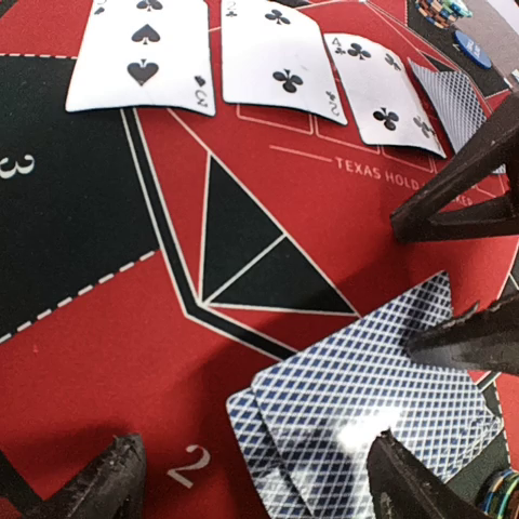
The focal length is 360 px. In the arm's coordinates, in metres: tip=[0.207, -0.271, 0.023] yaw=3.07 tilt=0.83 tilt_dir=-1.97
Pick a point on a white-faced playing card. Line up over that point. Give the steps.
White-faced playing card: at (277, 65)
Where the gripper would land: (255, 456)
Error right in the picture ≈ 0.012 m
Error up in the picture ≈ 0.160 m
Picture right, in the arm's axes = (cos(yaw), sin(yaw)) = (cos(3.07), sin(3.07)) = (-0.997, 0.072)
Picture up, in the arm's axes = (-sin(yaw), cos(yaw)) = (-0.072, -0.997)
Move = error right · picture right + error up · picture up = 0.012 · (-0.997, 0.072) + 0.160 · (-0.072, -0.997) = (-0.023, -0.159) m
New position = tip + move = (0.207, -0.271) + (-0.023, -0.159) = (0.184, -0.430) m
Length of the move = √((-0.023)² + (-0.159)²) = 0.161 m
Lined up to begin with (within 0.02 m)? 0.161 ≥ 0.02, so no
